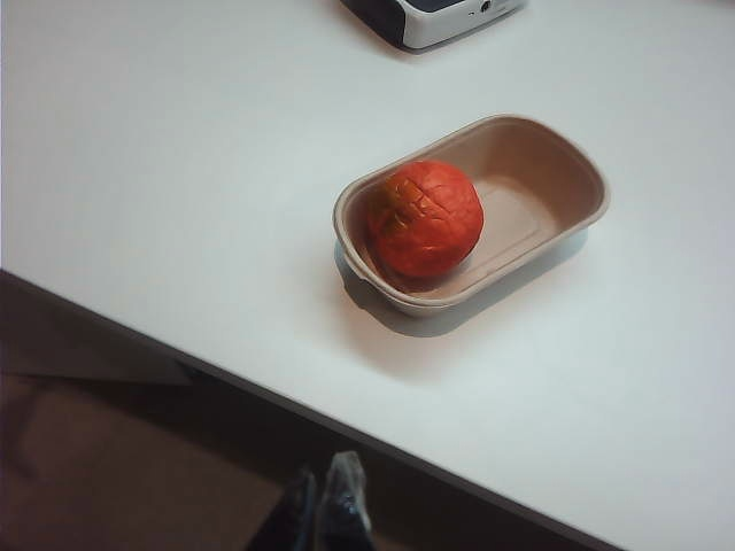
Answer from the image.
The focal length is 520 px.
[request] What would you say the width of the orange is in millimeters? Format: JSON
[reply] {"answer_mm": 89}
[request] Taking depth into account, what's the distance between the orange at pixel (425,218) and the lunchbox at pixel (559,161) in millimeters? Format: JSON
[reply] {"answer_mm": 139}
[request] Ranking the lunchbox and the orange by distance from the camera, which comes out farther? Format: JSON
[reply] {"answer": "lunchbox"}
